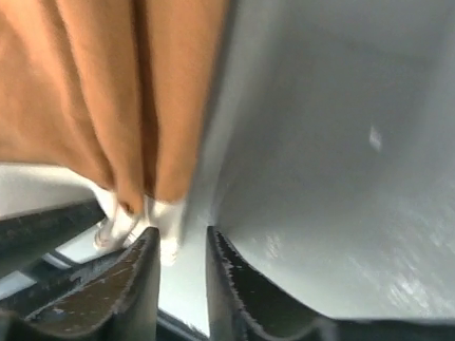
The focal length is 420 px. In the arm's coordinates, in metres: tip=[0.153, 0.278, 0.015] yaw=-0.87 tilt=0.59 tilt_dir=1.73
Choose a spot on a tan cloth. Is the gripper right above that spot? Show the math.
Tan cloth: at (70, 33)
Going straight down, the gripper lands at: (189, 227)
Gap right in the image ≈ -0.023 m
Gap up in the image ≈ 0.072 m
Image right, in the arm's axes = (cos(yaw), sin(yaw)) = (cos(-0.87), sin(-0.87)) = (0.645, -0.764)
Image up, in the arm's axes = (-sin(yaw), cos(yaw)) = (0.764, 0.645)
Move = gap right · image right + gap up · image up = -0.023 · (0.645, -0.764) + 0.072 · (0.764, 0.645) = (0.040, 0.064) m
Goal = tip + move = (0.153, 0.278) + (0.040, 0.064) = (0.193, 0.342) m
Length of the move = √(0.040² + 0.064²) = 0.075 m
Lined up (within 0.02 m)? 0.075 ≥ 0.02, so no
